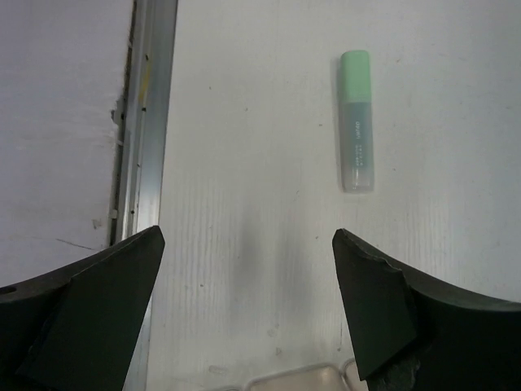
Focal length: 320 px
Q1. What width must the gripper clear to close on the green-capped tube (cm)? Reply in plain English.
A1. Edge to edge, the green-capped tube spans 2.4 centimeters.

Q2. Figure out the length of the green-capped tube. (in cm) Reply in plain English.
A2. The overall length of the green-capped tube works out to 11.6 centimeters.

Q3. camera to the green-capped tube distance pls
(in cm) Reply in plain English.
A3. From the lens, the green-capped tube is about 25.8 centimeters away.

